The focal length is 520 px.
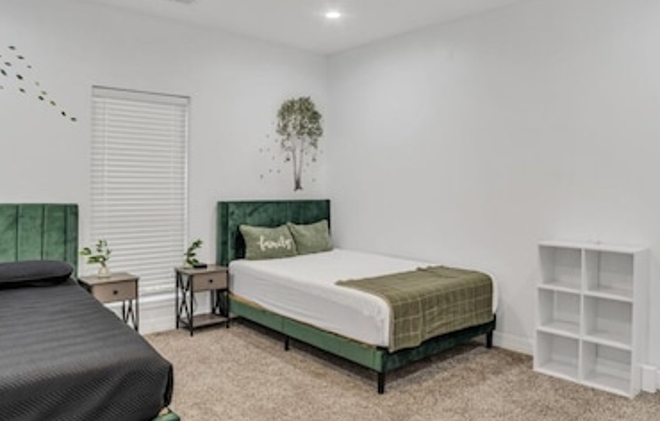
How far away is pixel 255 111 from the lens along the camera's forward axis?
17.6 ft

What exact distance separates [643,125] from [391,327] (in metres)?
2.25

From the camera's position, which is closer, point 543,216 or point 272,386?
point 272,386

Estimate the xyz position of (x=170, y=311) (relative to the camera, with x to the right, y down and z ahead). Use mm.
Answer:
(-1508, 932, 4819)

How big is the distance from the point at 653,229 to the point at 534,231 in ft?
2.72

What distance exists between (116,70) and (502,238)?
144 inches

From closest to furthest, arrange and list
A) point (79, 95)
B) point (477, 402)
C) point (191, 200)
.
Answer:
point (477, 402) < point (79, 95) < point (191, 200)

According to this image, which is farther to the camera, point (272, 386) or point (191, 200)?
point (191, 200)

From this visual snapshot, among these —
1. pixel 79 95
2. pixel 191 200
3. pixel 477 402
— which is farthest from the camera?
pixel 191 200

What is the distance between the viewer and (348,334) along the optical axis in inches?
146

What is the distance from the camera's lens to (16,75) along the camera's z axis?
3832mm

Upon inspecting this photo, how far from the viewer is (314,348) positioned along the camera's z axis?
4375 millimetres

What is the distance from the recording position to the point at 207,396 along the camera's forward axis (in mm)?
3355

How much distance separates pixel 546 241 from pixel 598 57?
4.68 ft

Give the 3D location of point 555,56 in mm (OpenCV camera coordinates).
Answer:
(1768, -1235, 4195)

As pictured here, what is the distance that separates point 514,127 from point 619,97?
31.5 inches

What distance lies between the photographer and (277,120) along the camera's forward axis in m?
5.57

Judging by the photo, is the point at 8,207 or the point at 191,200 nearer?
the point at 8,207

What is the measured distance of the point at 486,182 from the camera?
465 cm

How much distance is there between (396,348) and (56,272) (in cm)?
241

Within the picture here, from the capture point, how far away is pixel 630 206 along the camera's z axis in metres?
3.88

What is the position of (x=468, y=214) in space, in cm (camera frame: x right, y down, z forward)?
(121, 2, 478)

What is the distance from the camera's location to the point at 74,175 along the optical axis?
416cm
